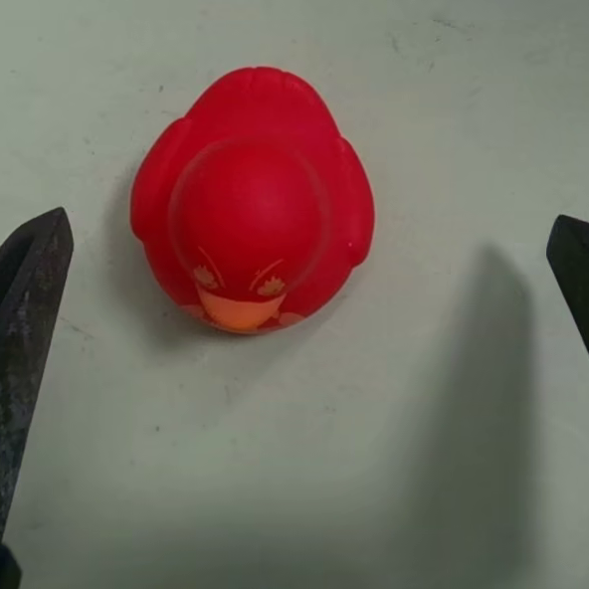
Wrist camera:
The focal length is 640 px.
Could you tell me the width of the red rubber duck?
45 millimetres
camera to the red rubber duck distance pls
96 millimetres
